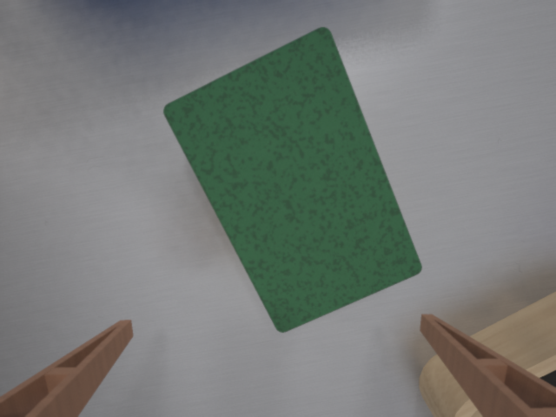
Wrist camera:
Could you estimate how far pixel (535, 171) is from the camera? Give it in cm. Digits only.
12
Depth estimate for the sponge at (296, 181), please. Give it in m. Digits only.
0.09
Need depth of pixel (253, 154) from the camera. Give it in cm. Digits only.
9
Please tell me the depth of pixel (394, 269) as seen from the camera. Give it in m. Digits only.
0.10
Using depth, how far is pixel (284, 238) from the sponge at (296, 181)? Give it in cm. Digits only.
2
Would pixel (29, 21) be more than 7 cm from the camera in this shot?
Yes.
